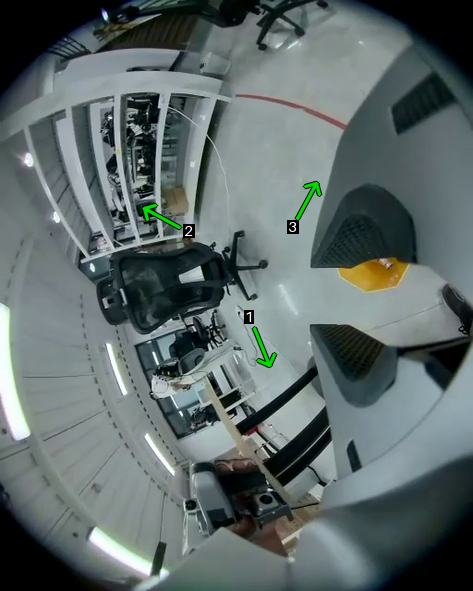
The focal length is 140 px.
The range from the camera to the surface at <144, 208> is 2.3 m.
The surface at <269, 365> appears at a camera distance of 1.5 m.
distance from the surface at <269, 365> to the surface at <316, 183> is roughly 1.7 m
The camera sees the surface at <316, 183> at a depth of 0.5 m.
